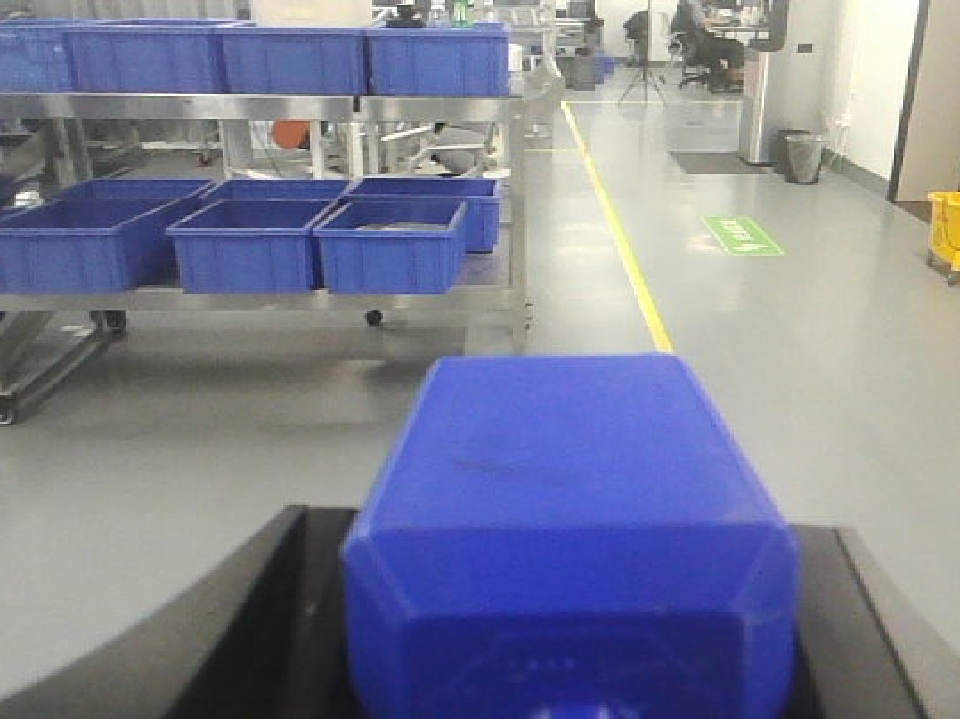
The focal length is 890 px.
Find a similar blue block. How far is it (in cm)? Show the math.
Position in the image: (572, 561)
Edge pixels: (348, 605), (793, 605)
Apparent size = 793 - 348 = 445 px
Physical size ≈ 4.2 cm
Distance = focal length × physical size / apparent size = 890 × 4.2 / 445 = 8.4 cm
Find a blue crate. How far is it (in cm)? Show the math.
Position in the image: (406, 258)
Edge pixels: (319, 245), (463, 245)
Apparent size = 463 - 319 = 144 px
Physical size ≈ 36.8 cm
Distance = focal length × physical size / apparent size = 890 × 36.8 / 144 = 227.4 cm
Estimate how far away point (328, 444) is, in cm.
234.3
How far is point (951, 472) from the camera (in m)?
2.184
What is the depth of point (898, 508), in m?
2.039
